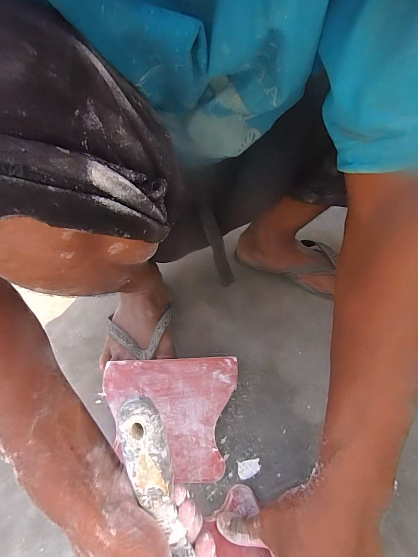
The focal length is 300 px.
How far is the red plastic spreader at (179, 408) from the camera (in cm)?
35.4
